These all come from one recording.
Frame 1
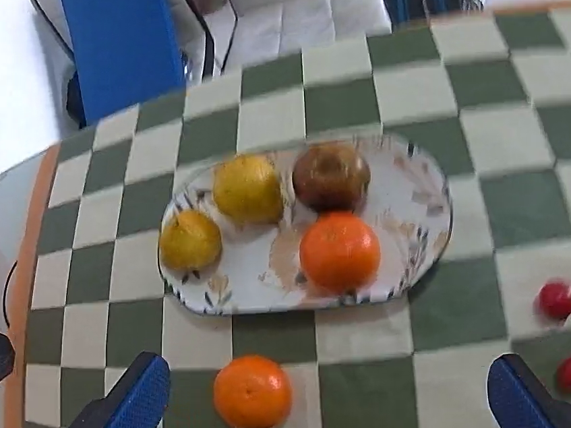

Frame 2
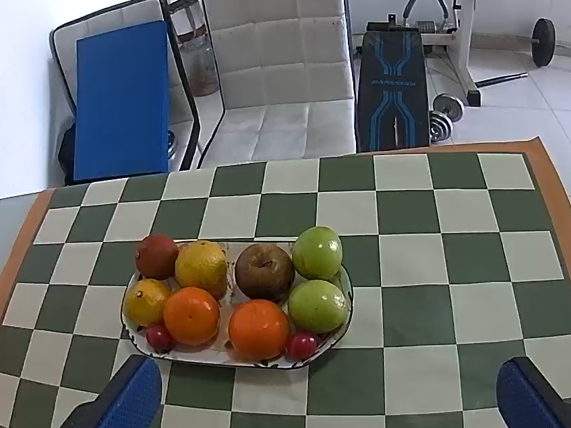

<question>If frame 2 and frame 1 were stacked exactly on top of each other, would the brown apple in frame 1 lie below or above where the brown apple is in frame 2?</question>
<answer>above</answer>
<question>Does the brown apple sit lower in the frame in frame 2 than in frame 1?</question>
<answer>yes</answer>
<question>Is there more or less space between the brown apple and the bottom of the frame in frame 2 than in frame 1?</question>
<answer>less</answer>
